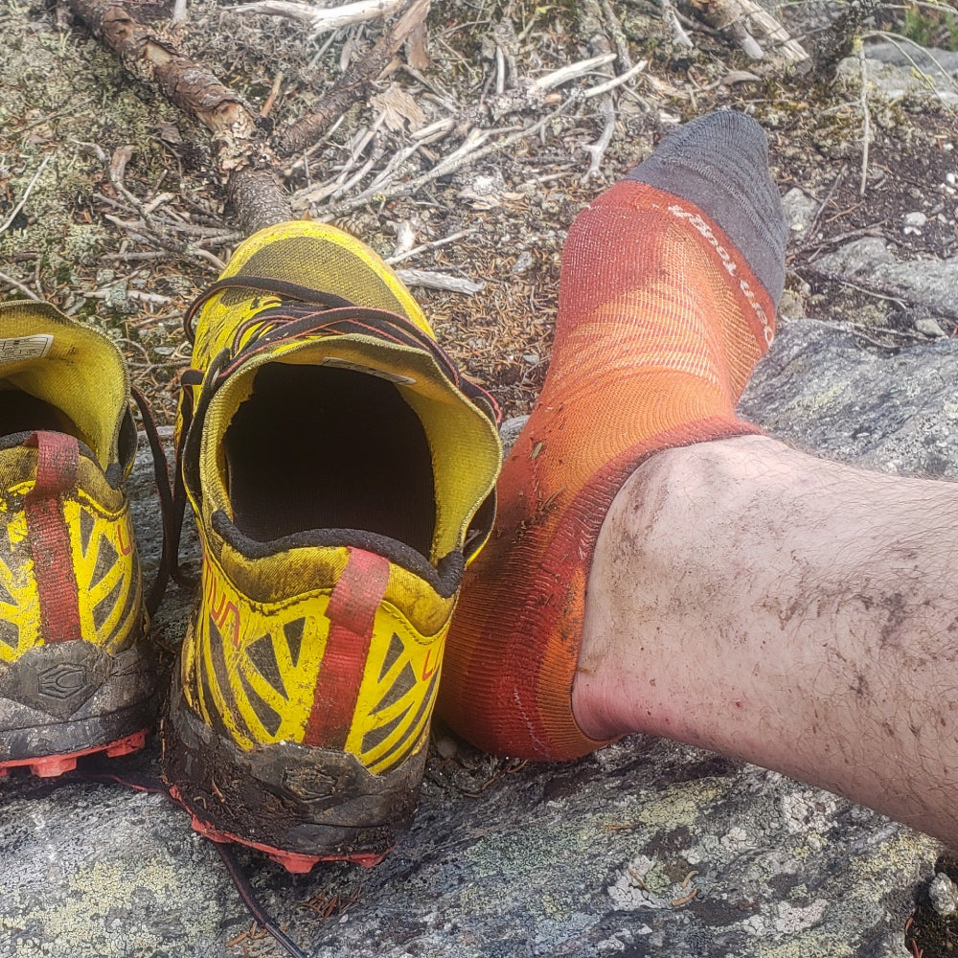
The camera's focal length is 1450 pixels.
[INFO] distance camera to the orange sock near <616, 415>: 56.5 cm
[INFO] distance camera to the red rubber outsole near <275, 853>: 46.5 cm
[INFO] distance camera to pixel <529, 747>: 53.1 cm
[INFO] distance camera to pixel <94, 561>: 50.1 cm
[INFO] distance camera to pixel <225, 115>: 72.5 cm
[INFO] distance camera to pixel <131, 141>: 74.2 cm
